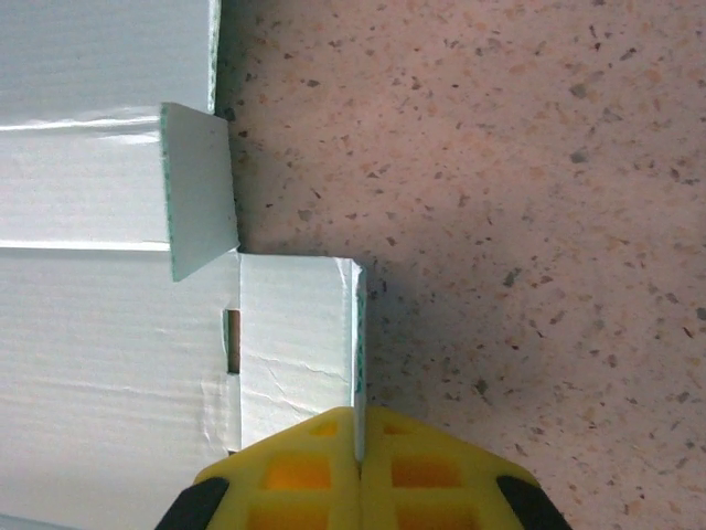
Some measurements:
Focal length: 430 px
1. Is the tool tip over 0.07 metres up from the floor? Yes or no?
no
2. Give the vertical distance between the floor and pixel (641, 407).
0.000 metres
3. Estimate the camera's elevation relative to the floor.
0.126 metres
